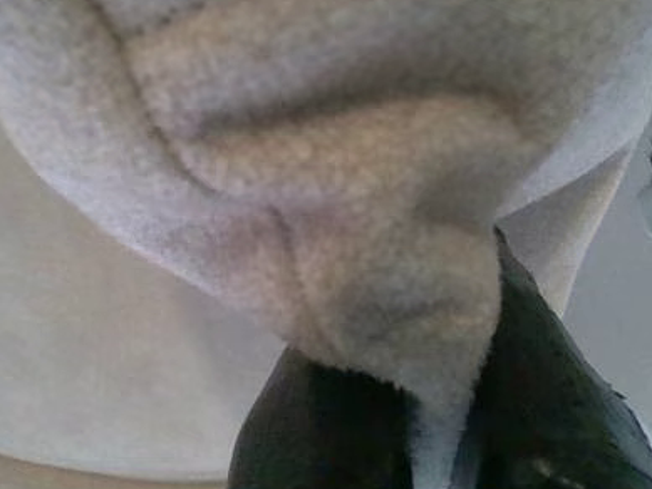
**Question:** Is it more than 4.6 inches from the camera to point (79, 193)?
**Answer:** nope

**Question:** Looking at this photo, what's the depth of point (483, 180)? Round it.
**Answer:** 6 centimeters

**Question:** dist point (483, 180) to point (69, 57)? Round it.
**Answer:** 4 centimeters

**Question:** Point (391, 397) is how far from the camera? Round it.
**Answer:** 6 centimeters

